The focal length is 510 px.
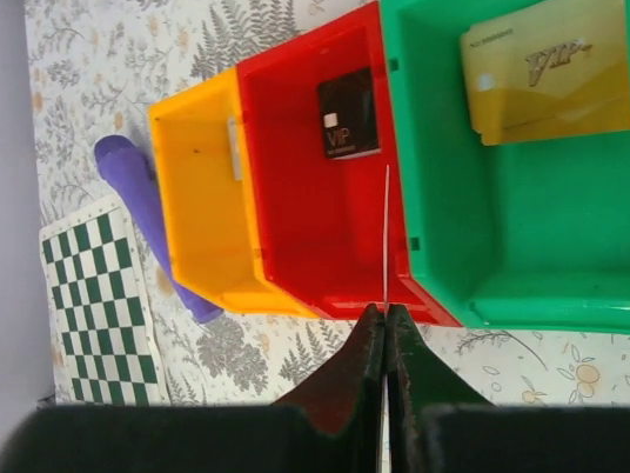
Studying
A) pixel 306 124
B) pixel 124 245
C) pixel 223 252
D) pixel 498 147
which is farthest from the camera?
pixel 124 245

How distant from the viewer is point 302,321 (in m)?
0.44

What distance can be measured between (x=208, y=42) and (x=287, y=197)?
0.22 m

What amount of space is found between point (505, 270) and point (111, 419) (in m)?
0.29

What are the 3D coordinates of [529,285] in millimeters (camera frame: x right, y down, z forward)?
(117, 27, 263)

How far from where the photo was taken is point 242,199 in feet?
1.52

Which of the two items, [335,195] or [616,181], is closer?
[616,181]

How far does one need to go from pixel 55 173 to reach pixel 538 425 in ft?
2.84

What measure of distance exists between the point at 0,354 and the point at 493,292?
0.96 metres

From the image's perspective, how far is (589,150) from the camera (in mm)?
252

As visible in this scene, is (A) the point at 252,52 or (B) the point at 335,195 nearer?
(B) the point at 335,195

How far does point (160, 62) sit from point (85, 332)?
43.9 centimetres

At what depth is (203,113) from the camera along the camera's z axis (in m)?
0.42

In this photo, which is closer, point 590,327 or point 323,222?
point 590,327

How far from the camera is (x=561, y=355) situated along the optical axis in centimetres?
28.0

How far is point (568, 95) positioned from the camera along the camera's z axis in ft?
0.77

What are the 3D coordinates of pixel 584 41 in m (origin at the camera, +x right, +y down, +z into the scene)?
(0.128, -0.093, 0.227)

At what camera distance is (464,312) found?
0.27m

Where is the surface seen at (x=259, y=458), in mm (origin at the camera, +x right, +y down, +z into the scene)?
(-3, 14, 32)

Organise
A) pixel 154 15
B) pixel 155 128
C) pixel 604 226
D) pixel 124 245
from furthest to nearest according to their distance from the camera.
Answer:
pixel 124 245 > pixel 154 15 > pixel 155 128 > pixel 604 226

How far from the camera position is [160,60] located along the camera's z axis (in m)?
0.55

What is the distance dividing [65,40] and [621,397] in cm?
75.0

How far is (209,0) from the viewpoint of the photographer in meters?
0.48
